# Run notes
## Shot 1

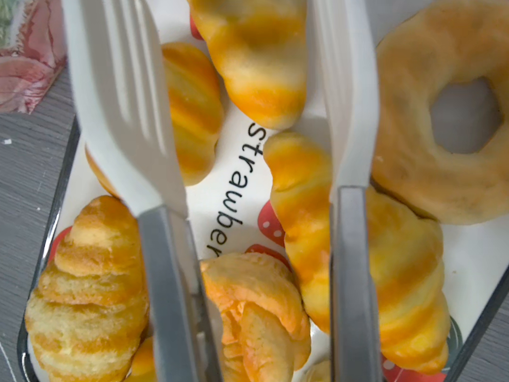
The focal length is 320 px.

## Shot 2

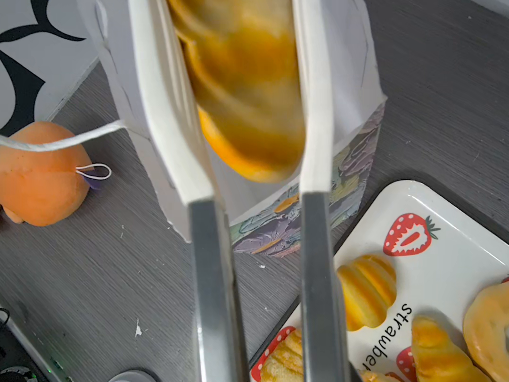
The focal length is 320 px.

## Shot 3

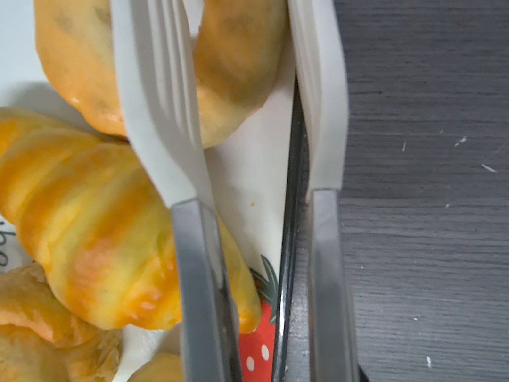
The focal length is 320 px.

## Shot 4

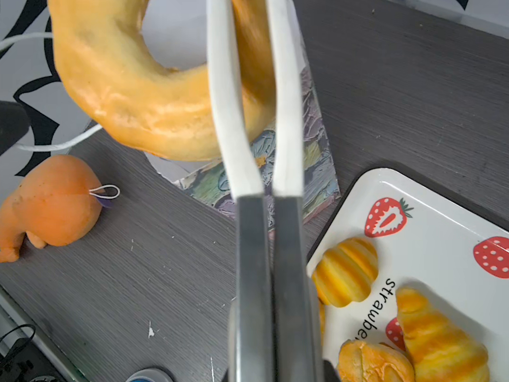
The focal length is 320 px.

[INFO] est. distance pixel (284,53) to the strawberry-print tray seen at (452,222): 388 mm
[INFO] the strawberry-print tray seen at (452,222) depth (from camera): 382 mm
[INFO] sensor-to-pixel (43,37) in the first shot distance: 192 mm
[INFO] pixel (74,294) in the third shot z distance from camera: 128 mm
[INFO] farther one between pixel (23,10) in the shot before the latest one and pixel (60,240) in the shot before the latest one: Pixel (23,10) in the shot before the latest one
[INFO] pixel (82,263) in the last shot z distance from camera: 529 mm
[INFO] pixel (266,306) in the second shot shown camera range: 392 mm
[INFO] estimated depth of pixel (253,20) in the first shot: 154 mm
